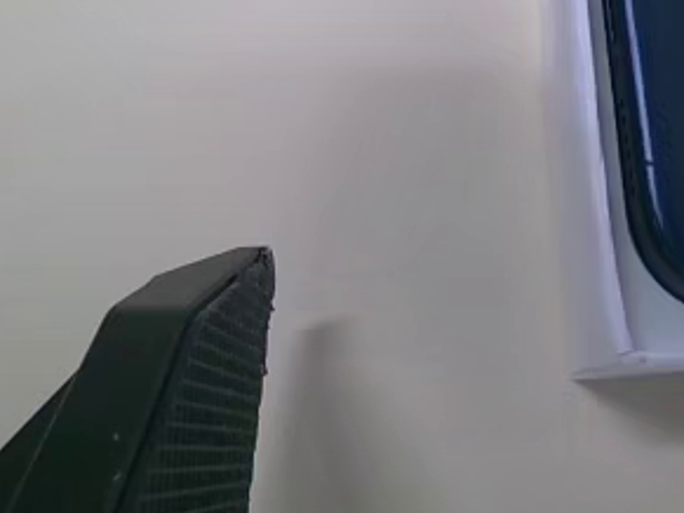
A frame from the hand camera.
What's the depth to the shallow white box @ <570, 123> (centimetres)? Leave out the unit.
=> 11.5
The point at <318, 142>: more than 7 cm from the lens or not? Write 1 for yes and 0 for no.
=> 1
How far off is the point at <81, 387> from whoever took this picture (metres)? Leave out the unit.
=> 0.071
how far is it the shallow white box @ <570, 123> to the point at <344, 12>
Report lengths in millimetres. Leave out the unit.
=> 34
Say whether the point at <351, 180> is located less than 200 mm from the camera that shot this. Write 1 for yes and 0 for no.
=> 1
